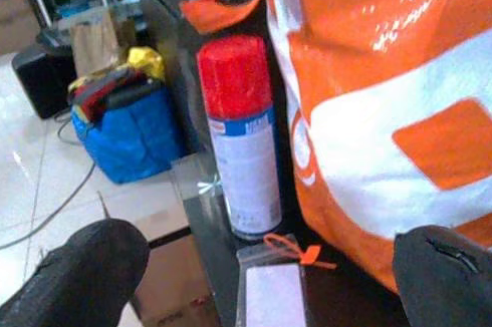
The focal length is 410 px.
nearer of the orange bag located at column 417, row 73 and the red-capped spray can	orange bag
breadth of the red-capped spray can (centimetres)	5.7
the red-capped spray can estimated length (centimetres)	19.9
